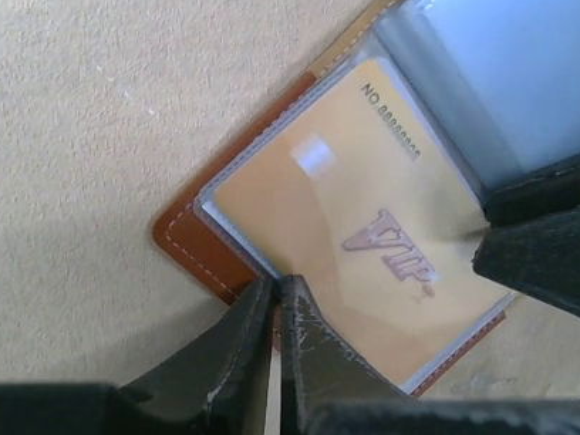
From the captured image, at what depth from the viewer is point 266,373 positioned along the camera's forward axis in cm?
12.9

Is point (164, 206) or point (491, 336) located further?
point (491, 336)

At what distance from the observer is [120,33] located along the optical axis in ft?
0.406

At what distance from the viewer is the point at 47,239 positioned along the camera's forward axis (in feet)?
0.430

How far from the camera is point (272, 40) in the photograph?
0.448 ft

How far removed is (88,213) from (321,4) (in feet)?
0.254

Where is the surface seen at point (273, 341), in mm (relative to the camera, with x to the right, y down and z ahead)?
(-4, 33, 147)

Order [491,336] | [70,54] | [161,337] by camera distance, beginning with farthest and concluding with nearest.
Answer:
[491,336] > [161,337] > [70,54]

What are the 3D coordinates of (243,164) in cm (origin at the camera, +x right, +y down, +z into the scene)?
(-1.2, -1.4, 14.2)

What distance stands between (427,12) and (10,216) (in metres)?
0.115

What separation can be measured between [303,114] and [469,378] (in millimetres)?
117

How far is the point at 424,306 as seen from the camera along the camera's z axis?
0.568 feet

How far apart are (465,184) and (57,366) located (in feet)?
0.397

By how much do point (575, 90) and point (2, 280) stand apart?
0.165 meters

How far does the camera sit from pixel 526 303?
0.649 feet

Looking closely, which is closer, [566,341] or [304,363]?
[304,363]

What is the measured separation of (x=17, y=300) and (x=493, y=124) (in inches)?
5.28

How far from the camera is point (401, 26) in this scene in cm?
14.4

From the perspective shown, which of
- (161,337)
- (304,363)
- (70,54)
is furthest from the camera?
(161,337)

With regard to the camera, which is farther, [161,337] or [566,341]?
[566,341]

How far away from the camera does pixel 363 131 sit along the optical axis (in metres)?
0.148

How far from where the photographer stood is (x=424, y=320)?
0.578 ft

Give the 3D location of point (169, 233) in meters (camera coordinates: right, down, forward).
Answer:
(-0.030, 0.004, 0.140)
